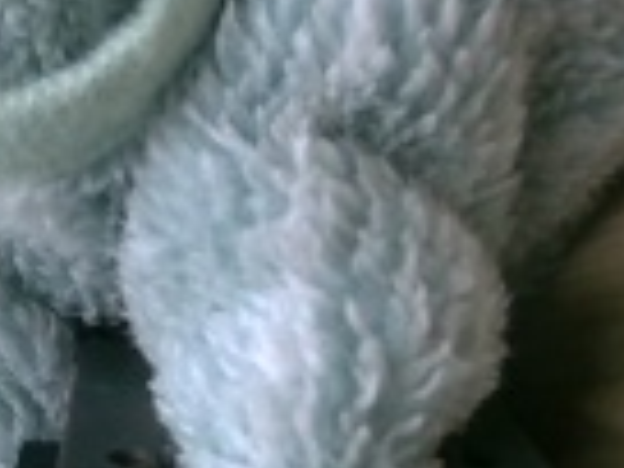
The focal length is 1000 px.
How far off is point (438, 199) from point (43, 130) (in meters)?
0.032

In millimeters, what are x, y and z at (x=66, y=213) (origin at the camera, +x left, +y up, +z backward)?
(21, 2, -85)

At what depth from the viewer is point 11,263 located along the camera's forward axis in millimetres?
89

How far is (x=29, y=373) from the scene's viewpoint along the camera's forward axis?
91mm

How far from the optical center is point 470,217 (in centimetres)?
8.2

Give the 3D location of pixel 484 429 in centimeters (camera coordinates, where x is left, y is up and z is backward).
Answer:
(-1.4, -1.7, -8.7)

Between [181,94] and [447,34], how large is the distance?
0.021 meters

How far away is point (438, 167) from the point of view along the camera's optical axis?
78 millimetres

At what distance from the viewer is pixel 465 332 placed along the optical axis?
2.87 inches

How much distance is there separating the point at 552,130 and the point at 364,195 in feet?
0.072

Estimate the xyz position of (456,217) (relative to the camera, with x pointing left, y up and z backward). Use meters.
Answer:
(-0.010, 0.001, -0.078)

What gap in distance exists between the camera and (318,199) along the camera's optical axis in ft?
0.237

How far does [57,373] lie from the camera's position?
0.092 meters

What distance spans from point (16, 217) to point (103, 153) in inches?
0.40

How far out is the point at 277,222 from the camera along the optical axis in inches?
2.88

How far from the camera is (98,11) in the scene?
0.082 metres
